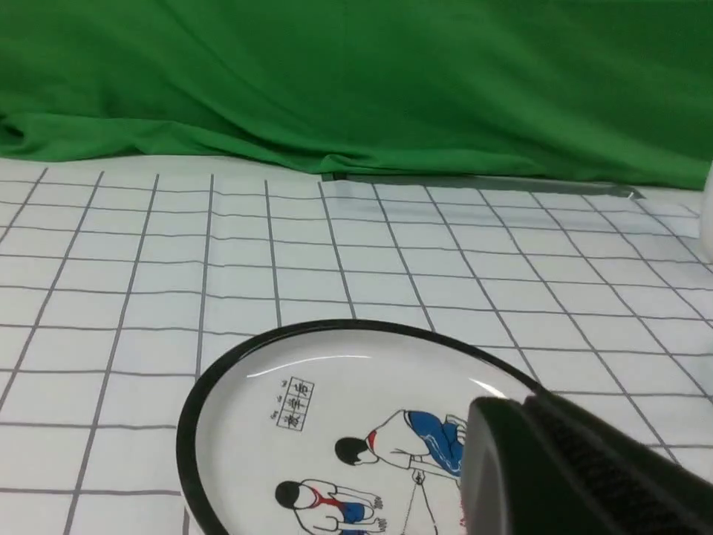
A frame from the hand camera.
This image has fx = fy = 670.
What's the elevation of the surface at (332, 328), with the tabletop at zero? 0.9 inches.
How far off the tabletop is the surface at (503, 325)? 0.0 inches.
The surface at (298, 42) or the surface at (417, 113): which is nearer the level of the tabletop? The surface at (417, 113).
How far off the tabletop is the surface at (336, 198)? 0.0 inches.
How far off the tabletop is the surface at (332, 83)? 2.9 inches.
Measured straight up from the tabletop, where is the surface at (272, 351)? 0.7 inches.
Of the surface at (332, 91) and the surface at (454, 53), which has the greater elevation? The surface at (454, 53).
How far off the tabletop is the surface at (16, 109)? 1.1 inches.
